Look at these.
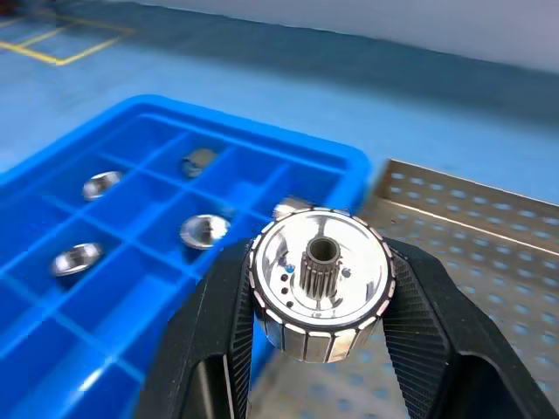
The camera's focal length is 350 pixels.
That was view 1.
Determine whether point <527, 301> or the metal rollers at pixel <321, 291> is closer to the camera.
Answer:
The metal rollers at pixel <321, 291>
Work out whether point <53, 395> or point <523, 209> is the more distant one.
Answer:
Point <523, 209>
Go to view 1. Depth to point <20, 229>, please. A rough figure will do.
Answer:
~257 mm
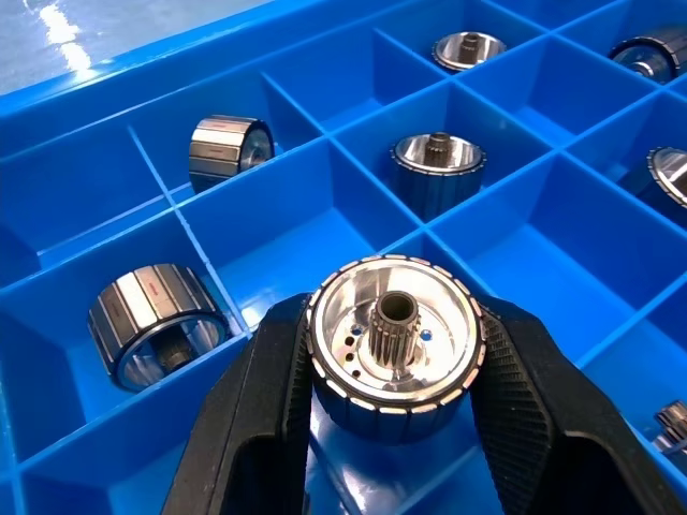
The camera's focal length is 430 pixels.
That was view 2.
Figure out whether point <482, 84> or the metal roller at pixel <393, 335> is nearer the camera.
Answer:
The metal roller at pixel <393, 335>
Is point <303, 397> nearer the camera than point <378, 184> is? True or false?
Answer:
True
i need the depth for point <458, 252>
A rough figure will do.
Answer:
~145 mm
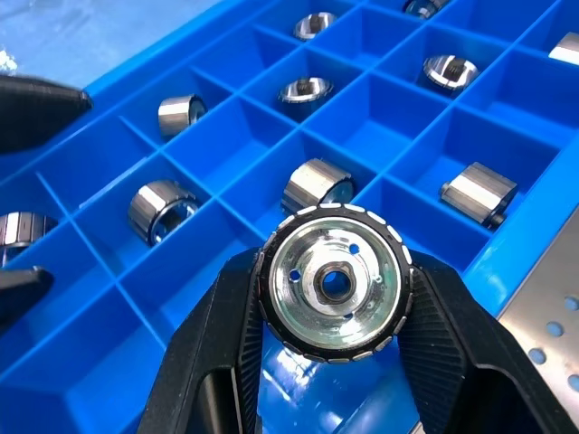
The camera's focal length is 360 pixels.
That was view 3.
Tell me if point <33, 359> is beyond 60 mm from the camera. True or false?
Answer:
True
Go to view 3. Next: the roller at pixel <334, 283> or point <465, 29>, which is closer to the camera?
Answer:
The roller at pixel <334, 283>
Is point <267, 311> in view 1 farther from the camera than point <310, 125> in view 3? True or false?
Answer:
False
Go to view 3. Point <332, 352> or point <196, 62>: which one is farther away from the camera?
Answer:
Point <196, 62>
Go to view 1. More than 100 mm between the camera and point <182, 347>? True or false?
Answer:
False
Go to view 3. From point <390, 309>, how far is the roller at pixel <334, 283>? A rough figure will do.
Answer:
~14 mm
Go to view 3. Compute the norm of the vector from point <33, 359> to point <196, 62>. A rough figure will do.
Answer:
~181 mm
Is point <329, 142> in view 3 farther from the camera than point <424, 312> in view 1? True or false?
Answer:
True
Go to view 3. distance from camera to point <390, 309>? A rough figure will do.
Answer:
~78 mm
